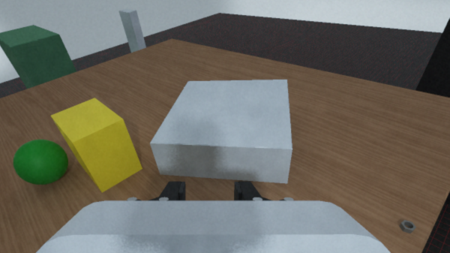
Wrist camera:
Q: in the gripper frame, how should the end effector translate to align with the nut near (408,224)? No need to be exact.
Answer:
right: 18 cm, down: 5 cm
left or right of the jaws: the ball near (40,161)
Answer:
left
Relative to the gripper, how far over to the left or right is the block near (99,142)? No need to be exact.
Answer:
left: 12 cm
gripper-frame offset to the box near (227,131)? No need to be exact.
Answer:
right: 2 cm, up: 2 cm, forward: 13 cm
